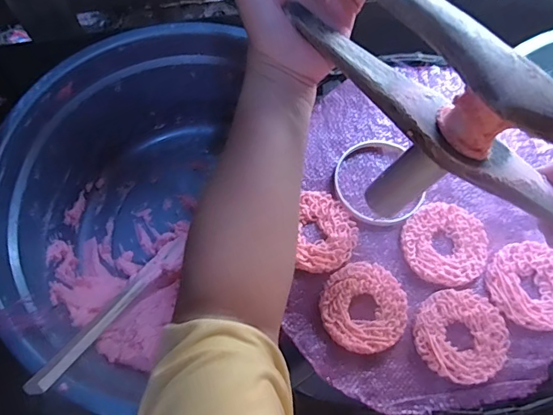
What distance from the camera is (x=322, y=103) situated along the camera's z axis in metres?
0.456

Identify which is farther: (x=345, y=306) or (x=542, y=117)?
(x=345, y=306)

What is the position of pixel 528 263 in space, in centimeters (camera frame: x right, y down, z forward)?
(23.4, 5.2, 40.9)

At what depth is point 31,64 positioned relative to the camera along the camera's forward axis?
20.06 inches

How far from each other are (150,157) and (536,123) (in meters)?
0.495

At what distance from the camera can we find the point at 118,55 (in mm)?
486

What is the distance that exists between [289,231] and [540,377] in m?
0.264

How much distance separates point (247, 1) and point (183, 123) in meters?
0.350

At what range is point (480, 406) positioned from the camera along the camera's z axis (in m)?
0.370

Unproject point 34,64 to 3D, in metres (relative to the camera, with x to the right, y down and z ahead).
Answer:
(-0.296, -0.175, 0.514)

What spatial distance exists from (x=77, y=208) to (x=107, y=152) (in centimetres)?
8.8

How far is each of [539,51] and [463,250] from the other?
0.307 meters

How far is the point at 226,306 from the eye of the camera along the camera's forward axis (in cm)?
26.5

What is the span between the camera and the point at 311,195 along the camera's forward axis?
1.382ft

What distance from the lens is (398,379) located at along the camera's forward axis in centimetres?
37.4

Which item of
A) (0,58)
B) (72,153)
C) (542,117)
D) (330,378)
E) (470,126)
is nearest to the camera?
(542,117)

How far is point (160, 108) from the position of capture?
591 millimetres

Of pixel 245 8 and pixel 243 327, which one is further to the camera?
pixel 245 8

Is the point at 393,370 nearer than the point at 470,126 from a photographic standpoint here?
No

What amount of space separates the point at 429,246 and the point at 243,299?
0.217 meters

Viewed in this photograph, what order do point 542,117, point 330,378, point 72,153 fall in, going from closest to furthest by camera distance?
point 542,117 < point 330,378 < point 72,153

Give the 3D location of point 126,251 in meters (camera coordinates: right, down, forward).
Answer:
(-0.206, 0.060, 0.580)

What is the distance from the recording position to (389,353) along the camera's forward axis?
382mm
